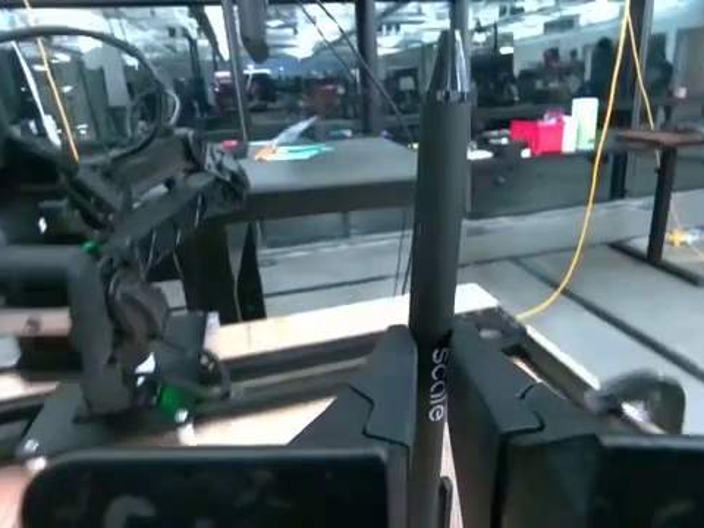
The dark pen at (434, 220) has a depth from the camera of 0.09 m.
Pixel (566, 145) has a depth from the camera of 2.13 m.
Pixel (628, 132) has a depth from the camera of 2.42 m.
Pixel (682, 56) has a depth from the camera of 3.64 m.
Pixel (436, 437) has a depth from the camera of 0.10 m.
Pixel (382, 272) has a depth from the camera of 2.95 m.
